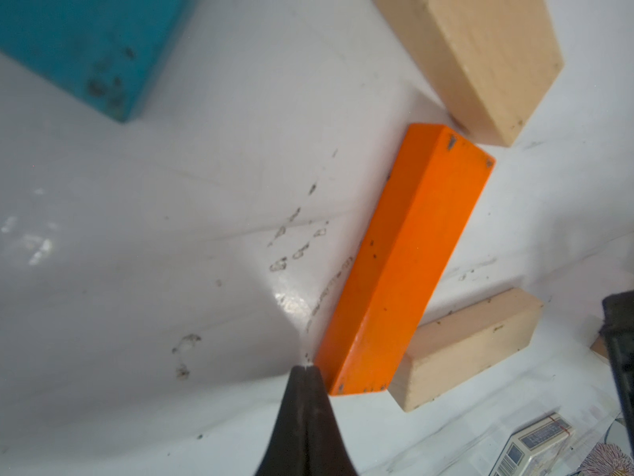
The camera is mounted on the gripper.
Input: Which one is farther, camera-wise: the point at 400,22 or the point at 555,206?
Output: point at 555,206
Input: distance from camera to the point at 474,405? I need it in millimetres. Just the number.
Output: 193
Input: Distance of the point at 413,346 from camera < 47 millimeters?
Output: No
